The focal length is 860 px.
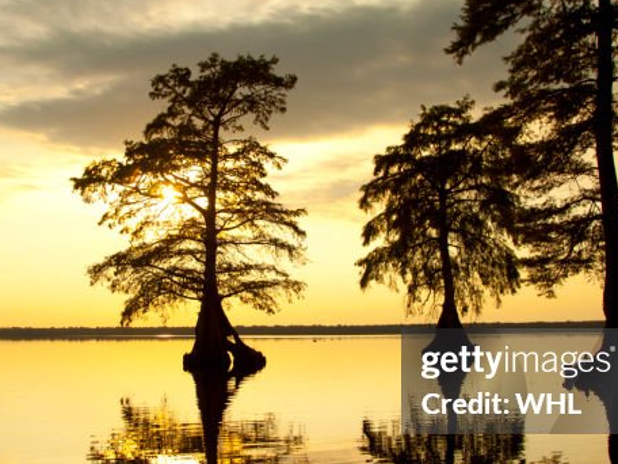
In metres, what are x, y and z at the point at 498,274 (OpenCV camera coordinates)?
(10.47, 2.38, 48.40)

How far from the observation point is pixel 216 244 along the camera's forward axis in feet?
143

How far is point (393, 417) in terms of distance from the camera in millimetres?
24515

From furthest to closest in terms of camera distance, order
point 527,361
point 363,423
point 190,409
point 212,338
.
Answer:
point 527,361
point 212,338
point 190,409
point 363,423

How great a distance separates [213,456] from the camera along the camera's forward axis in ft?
55.5

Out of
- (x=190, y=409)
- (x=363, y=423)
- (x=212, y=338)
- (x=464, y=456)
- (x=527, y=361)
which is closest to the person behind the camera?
(x=464, y=456)

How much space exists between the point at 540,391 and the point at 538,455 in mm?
18051

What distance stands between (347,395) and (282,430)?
11384 millimetres

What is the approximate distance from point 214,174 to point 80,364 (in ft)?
77.8

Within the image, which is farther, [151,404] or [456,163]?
[456,163]

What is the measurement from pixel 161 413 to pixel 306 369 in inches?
926

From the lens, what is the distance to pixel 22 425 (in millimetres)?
22452

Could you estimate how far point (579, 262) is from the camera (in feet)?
82.8

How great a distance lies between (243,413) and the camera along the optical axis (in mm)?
25076

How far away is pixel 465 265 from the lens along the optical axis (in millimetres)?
48490

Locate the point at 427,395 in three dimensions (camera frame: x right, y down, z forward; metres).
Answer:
(4.57, 6.34, 33.63)

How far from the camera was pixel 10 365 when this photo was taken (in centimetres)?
5790

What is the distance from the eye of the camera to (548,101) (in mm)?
25144

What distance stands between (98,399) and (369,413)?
36.4 ft

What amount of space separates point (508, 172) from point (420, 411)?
7771mm

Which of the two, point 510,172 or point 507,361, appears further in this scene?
point 507,361

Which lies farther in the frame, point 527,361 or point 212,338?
point 527,361

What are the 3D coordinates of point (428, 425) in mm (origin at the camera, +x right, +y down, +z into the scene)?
(3129, 5078, 22784)
